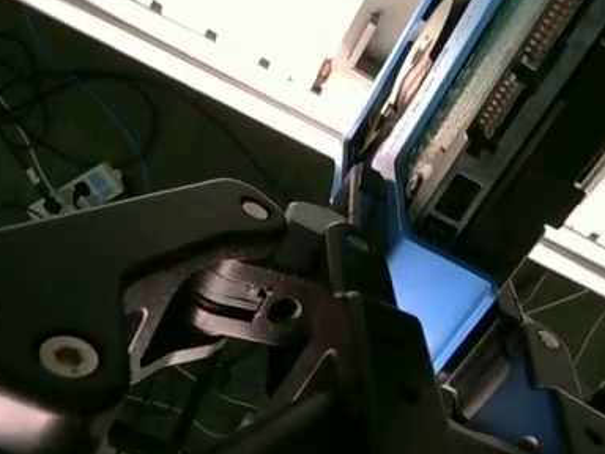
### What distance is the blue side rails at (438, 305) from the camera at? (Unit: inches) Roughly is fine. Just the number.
5

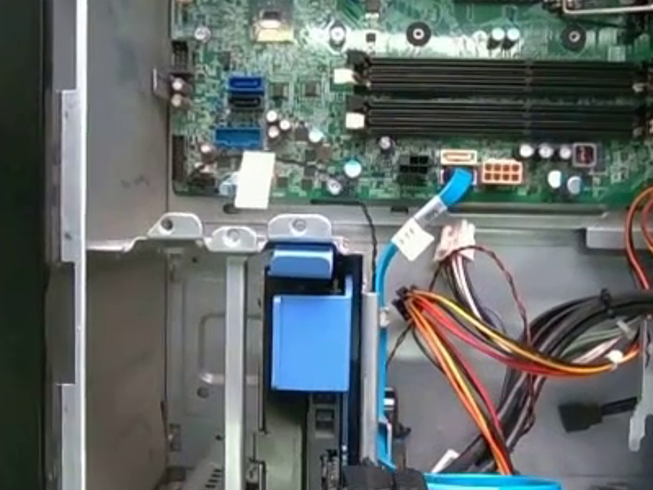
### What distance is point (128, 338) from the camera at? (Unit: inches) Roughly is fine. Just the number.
11

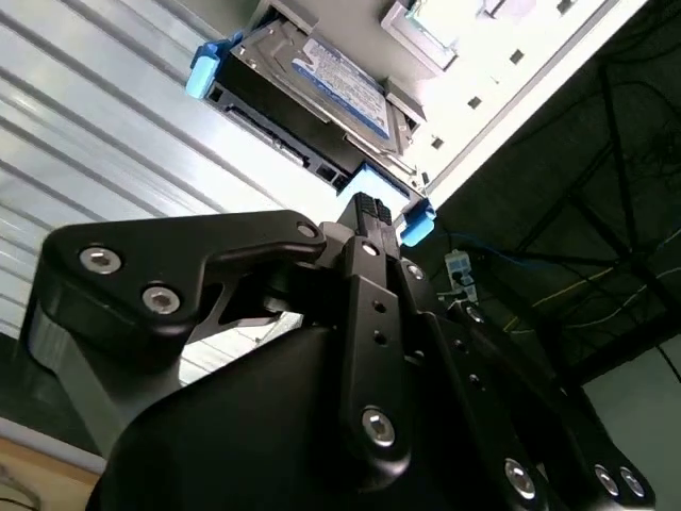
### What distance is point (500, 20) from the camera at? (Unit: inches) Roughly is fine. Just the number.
11

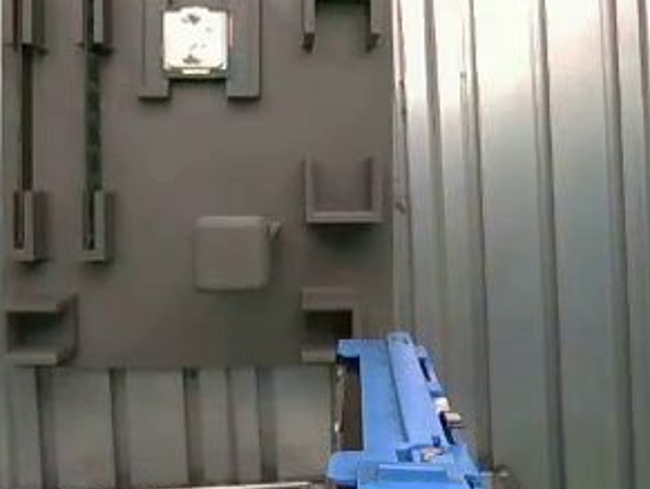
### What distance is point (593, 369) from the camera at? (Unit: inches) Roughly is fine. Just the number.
19

